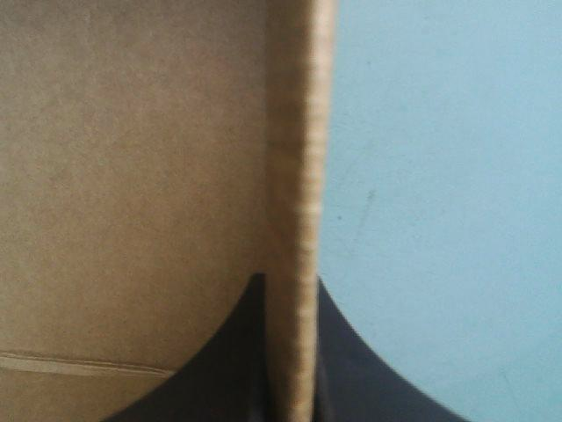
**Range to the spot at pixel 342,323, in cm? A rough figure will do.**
Around 9 cm.

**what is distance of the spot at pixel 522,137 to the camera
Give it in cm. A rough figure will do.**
Around 44 cm.

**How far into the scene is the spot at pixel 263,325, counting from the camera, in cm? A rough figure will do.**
Around 9 cm.

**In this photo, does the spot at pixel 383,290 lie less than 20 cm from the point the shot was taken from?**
Nope.

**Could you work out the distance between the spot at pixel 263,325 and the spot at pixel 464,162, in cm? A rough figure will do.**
Around 39 cm.

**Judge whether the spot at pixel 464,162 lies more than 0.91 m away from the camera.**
Nope.

